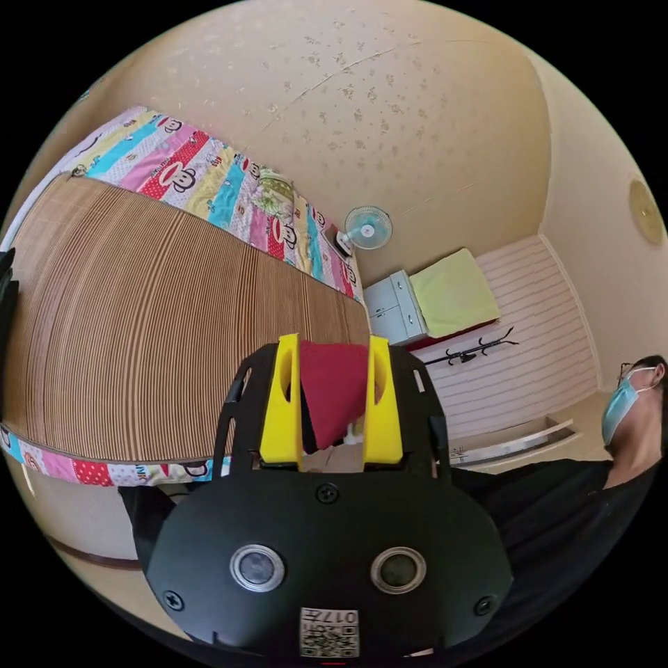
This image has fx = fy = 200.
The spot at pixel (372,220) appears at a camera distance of 104.2 centimetres.
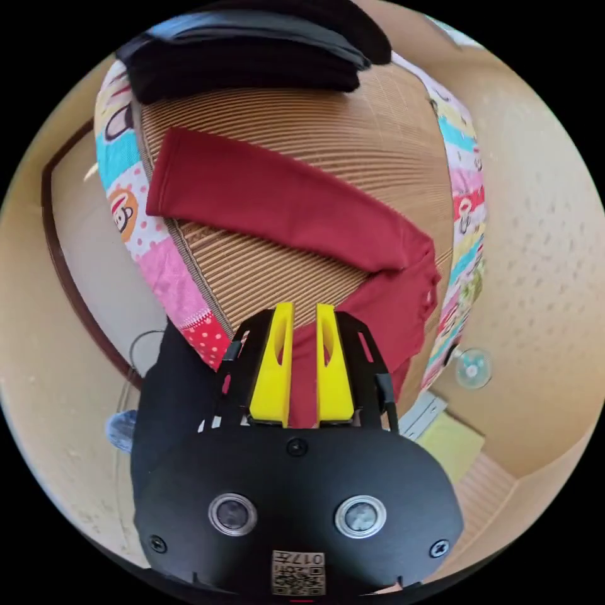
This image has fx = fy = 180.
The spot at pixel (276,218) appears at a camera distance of 18.0 centimetres.
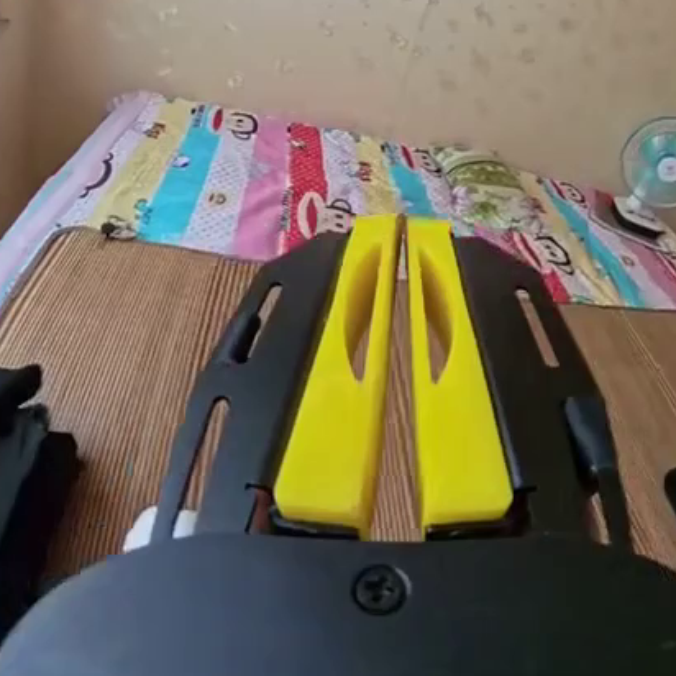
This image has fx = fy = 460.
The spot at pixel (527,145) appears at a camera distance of 119.3 centimetres.
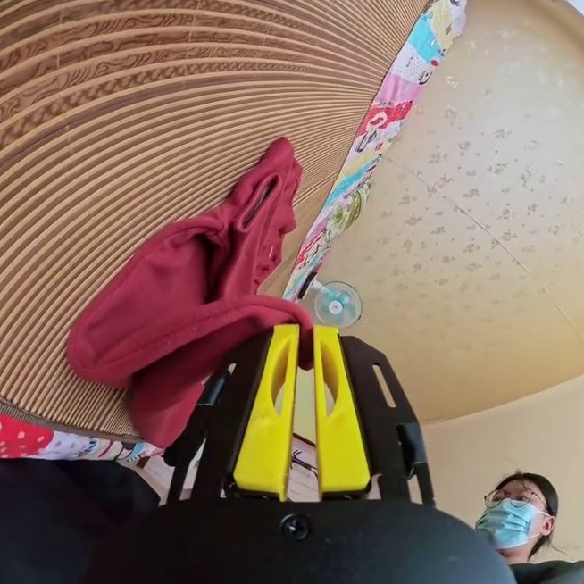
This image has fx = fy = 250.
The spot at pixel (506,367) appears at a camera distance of 158.4 centimetres.
